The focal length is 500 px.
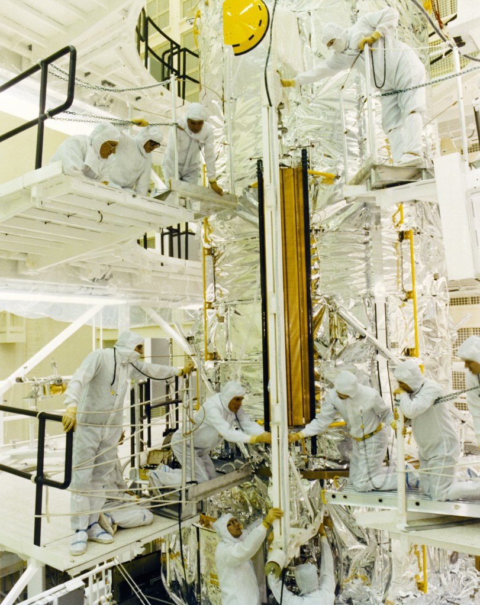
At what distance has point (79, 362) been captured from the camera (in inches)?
482

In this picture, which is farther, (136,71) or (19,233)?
(136,71)

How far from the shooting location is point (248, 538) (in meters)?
4.23

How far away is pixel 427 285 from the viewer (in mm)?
5246

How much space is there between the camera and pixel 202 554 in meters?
5.54

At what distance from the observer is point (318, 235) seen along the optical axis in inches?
201

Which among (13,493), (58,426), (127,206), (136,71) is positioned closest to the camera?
(127,206)

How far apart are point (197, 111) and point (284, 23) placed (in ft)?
5.43

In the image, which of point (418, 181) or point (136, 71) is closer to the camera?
point (418, 181)

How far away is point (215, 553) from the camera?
199 inches

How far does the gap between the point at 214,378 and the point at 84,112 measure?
4181 mm

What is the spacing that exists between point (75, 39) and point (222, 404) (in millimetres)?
4380

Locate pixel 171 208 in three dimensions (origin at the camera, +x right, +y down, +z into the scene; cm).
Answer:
(-61, -84, 450)

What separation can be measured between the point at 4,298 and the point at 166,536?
348 centimetres

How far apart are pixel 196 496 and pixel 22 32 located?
5240mm

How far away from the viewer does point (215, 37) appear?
19.0ft

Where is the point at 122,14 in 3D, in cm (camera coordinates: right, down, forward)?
(-127, -311, 544)

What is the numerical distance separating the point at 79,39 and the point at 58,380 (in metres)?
4.09

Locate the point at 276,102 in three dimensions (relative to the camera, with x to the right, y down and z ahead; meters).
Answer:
(0.35, -1.91, 4.80)

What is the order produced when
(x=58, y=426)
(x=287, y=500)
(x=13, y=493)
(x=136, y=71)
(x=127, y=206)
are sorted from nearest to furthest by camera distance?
(x=287, y=500)
(x=127, y=206)
(x=13, y=493)
(x=136, y=71)
(x=58, y=426)

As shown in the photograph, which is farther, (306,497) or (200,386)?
(200,386)

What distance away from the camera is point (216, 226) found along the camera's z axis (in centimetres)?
566

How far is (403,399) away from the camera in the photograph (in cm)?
372
